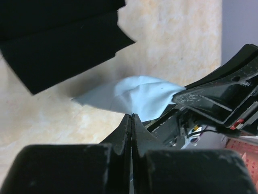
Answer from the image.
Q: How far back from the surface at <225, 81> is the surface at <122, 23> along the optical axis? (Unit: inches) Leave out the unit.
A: 2.3
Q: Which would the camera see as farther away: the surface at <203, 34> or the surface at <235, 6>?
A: surface at <235, 6>
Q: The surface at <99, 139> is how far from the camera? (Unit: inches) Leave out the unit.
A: 10.0
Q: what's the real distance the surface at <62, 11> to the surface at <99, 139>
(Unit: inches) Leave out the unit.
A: 7.3
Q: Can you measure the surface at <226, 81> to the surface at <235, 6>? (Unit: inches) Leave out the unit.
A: 20.7
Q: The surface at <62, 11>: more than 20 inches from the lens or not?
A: no
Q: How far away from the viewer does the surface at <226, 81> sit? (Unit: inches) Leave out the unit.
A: 7.6
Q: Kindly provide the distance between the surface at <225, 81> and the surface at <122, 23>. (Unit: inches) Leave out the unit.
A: 6.9
